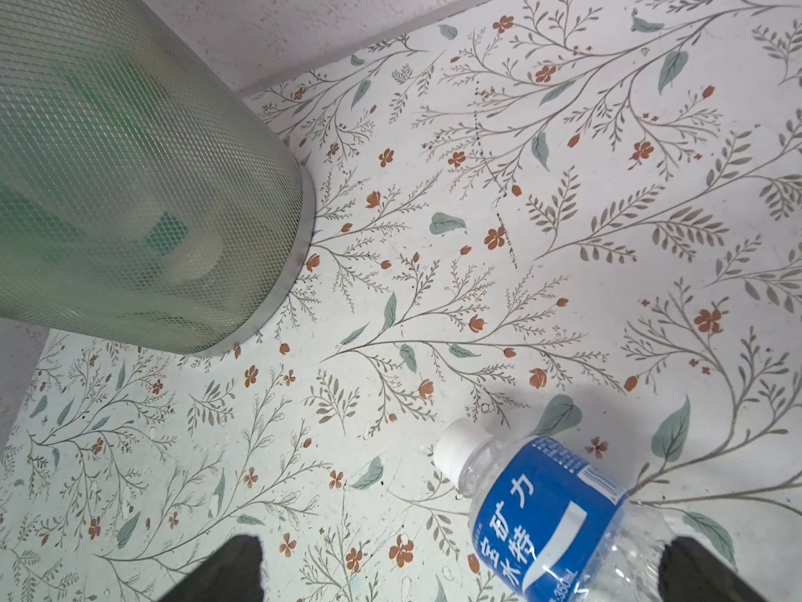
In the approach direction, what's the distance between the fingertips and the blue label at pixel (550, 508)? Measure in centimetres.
6.2 centimetres
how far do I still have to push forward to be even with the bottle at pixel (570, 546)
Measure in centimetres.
5.0 centimetres
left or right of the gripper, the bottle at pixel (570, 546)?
right
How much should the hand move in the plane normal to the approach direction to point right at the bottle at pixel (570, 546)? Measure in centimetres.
4.1 centimetres to the right / 6.0 centimetres down
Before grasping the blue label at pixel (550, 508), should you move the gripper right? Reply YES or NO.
YES
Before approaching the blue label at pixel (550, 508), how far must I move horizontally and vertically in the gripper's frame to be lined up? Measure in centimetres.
3.5 centimetres to the right / 5.4 centimetres down
